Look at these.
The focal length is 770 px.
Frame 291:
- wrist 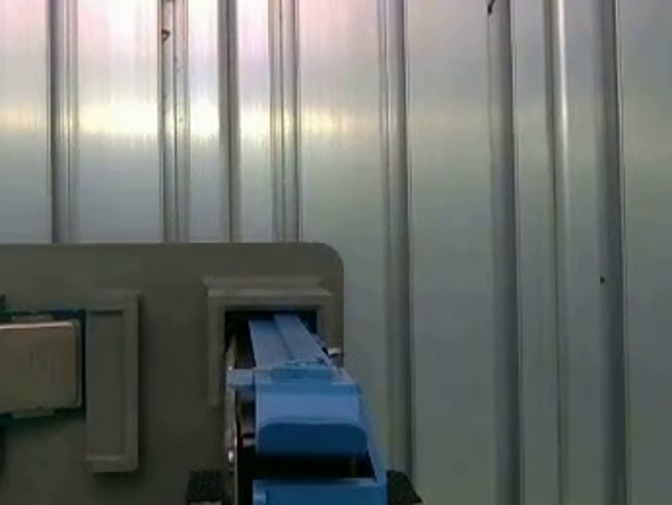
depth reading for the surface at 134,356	25.9 cm.
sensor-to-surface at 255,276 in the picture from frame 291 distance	26.7 cm.
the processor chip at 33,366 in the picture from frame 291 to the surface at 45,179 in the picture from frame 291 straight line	6.5 cm.
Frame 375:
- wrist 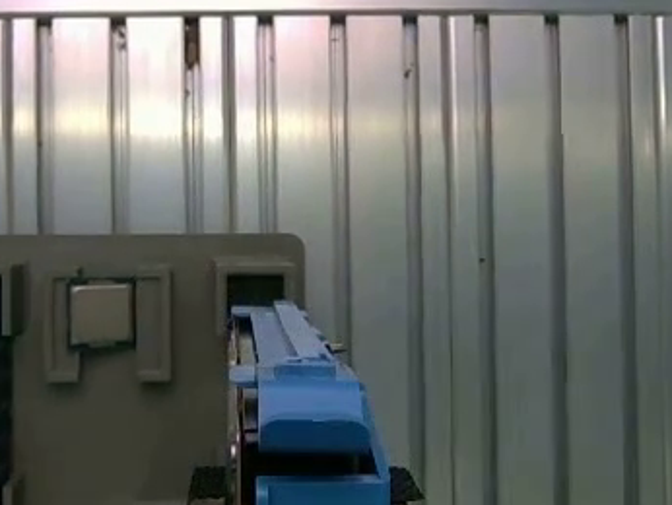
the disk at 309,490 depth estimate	12.3 cm.
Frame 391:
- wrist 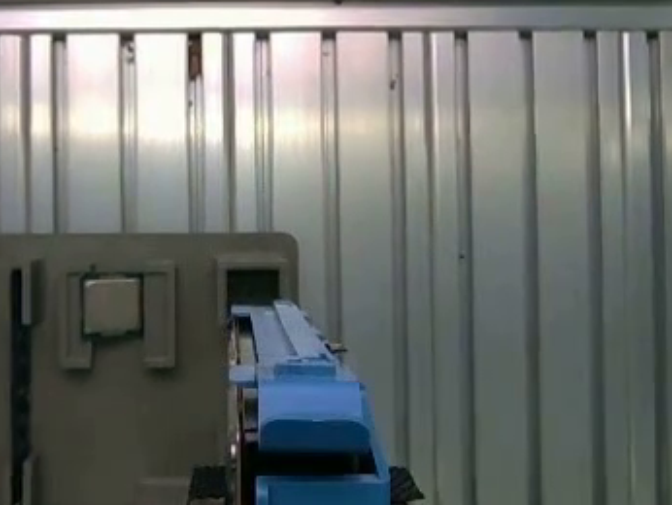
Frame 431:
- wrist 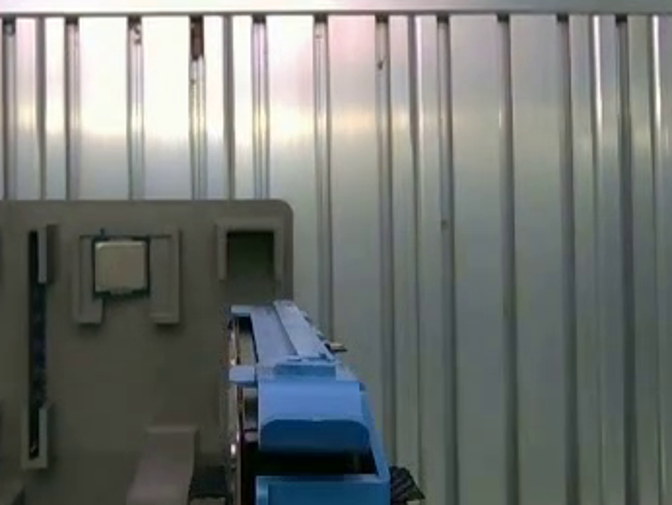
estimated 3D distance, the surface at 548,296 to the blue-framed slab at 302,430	42.5 cm.
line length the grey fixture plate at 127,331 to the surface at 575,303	29.0 cm.
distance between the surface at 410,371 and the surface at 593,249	14.5 cm.
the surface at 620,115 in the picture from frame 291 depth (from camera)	29.7 cm.
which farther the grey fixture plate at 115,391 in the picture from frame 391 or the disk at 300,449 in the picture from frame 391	The grey fixture plate.
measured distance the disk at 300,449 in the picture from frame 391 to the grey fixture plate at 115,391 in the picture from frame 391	33.8 cm.
